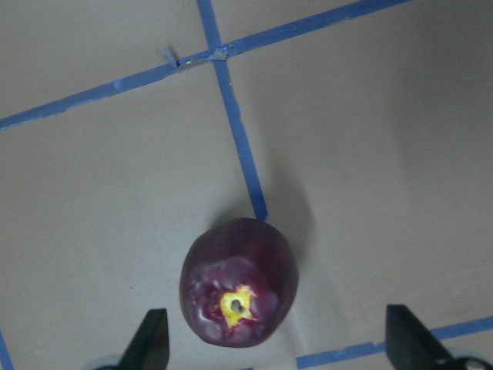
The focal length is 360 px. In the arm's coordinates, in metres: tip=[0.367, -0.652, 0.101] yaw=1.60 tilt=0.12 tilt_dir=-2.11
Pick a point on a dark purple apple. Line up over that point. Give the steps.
Dark purple apple: pixel (239, 283)
Where the gripper would land: (277, 280)
Error right in the image ≈ -0.021 m
Error up in the image ≈ 0.000 m
Image right, in the arm's axes = (cos(yaw), sin(yaw)) = (cos(1.60), sin(1.60)) = (-0.029, 1.000)
Image up, in the arm's axes = (-sin(yaw), cos(yaw)) = (-1.000, -0.029)
Move = error right × image right + error up × image up = -0.021 × (-0.029, 1.000) + 0.000 × (-1.000, -0.029) = (0.001, -0.021) m
Target = tip + move = (0.367, -0.652) + (0.001, -0.021) = (0.368, -0.673) m
Length of the move = √(0.001² + (-0.021)²) = 0.021 m
Lined up before moving (within 0.02 m)? 0.021 ≥ 0.02, so no
